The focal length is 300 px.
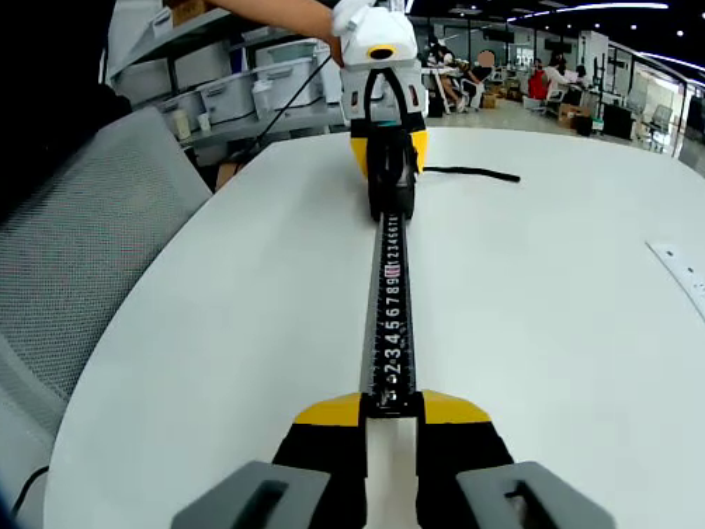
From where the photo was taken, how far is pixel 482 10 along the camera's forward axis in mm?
3711

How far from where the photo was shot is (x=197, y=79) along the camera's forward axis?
1.935 metres

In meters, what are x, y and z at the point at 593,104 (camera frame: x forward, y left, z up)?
(2.915, -3.586, 2.479)

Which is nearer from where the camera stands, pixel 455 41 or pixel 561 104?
pixel 561 104

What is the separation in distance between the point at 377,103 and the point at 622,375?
1222 millimetres

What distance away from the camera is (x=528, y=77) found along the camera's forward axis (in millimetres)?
3797

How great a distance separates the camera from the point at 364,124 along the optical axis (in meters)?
0.301

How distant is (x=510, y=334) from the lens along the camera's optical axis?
0.168 meters

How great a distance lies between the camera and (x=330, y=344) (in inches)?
7.36

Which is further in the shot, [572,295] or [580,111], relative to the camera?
[580,111]

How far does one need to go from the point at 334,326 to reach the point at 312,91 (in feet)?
4.425

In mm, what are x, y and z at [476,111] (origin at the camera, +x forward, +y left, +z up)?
(3782, -1819, 2335)

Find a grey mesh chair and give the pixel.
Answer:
[68,272]

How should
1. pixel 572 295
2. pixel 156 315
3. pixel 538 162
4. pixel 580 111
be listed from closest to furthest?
pixel 572 295 < pixel 156 315 < pixel 538 162 < pixel 580 111

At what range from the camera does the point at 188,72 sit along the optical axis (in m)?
1.849

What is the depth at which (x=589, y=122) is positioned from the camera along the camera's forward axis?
2846 mm

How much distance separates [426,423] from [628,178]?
0.543 metres

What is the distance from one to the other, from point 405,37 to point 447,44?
19.521ft
